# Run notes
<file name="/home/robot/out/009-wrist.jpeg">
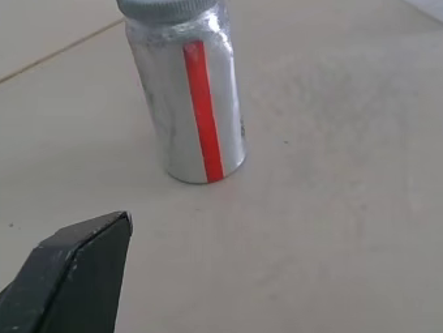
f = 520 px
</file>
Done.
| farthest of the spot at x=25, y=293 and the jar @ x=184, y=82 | jar @ x=184, y=82 |
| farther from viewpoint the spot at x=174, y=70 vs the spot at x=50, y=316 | spot at x=174, y=70 |
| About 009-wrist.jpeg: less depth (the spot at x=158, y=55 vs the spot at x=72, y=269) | spot at x=72, y=269 |
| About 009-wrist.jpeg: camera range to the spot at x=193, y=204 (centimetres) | 26 |
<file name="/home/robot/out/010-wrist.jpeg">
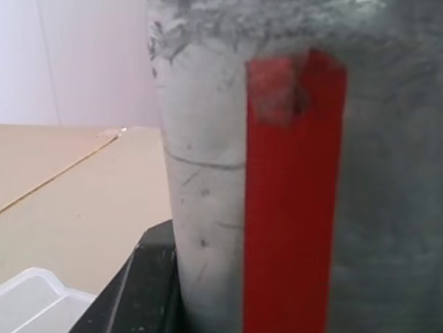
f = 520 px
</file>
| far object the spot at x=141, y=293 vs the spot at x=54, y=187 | spot at x=54, y=187 |
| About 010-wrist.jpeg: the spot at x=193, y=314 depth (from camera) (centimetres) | 7 |
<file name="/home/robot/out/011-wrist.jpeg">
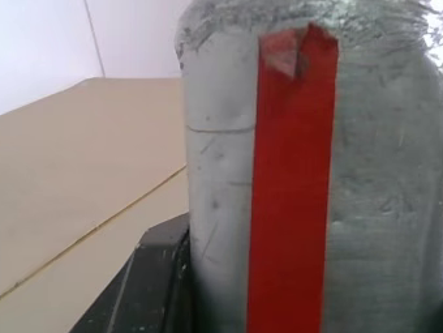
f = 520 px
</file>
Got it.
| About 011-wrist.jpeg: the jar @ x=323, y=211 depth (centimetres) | 6 |
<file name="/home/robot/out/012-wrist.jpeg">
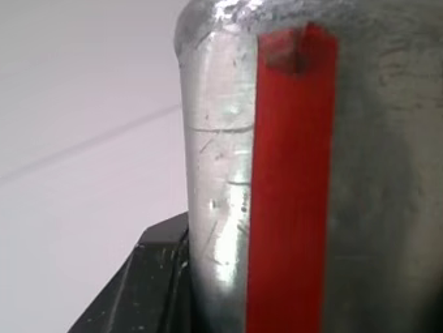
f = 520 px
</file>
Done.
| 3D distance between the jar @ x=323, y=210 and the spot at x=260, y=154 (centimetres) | 1 |
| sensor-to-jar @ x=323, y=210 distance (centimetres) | 6 |
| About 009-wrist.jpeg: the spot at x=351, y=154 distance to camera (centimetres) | 26 |
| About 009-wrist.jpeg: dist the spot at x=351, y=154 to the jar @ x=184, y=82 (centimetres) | 9 |
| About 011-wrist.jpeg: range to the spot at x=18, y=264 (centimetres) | 33 |
